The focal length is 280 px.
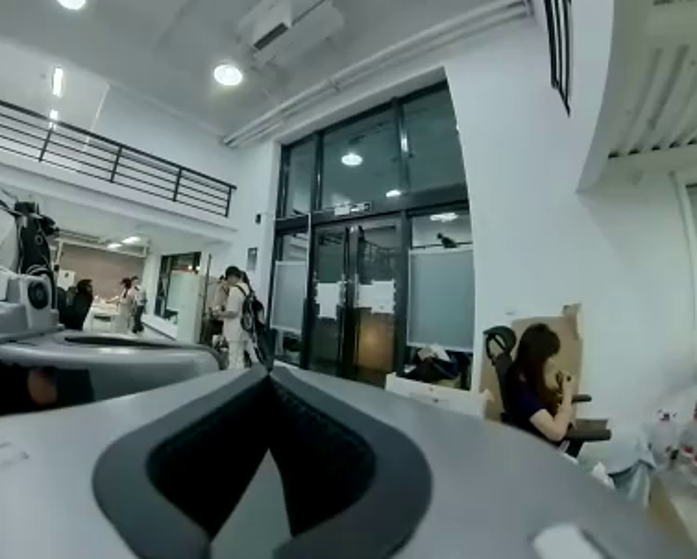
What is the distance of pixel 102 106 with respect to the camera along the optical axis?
317.4 cm

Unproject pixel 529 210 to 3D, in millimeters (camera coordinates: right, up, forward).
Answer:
(2001, 675, 2873)

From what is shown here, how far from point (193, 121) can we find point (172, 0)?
2.449 m

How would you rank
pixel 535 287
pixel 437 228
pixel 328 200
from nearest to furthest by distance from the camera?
pixel 535 287 < pixel 437 228 < pixel 328 200

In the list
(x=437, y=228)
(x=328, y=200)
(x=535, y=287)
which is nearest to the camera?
(x=535, y=287)

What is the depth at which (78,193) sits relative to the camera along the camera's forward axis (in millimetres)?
3059

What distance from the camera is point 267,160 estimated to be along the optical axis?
5.278m

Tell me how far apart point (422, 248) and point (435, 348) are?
1334mm

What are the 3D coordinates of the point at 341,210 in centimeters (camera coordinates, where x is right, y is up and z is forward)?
(-10.0, 112.0, 447.7)

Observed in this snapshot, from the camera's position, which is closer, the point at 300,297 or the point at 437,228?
the point at 437,228

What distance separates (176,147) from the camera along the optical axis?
4.493 metres

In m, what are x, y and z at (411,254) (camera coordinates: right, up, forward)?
(0.877, 0.333, 3.953)

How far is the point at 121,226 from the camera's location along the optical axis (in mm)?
4636

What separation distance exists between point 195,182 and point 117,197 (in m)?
1.632

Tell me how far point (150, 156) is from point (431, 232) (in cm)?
500.9

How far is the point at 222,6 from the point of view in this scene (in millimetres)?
2987

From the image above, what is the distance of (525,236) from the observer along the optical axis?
2.893 metres

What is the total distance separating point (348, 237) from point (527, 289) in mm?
2600

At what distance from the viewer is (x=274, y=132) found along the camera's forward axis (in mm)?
5111

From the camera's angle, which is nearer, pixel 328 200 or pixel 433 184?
pixel 433 184

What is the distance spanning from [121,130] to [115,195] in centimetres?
132.3

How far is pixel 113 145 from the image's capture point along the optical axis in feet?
11.252

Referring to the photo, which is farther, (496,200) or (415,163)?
(415,163)
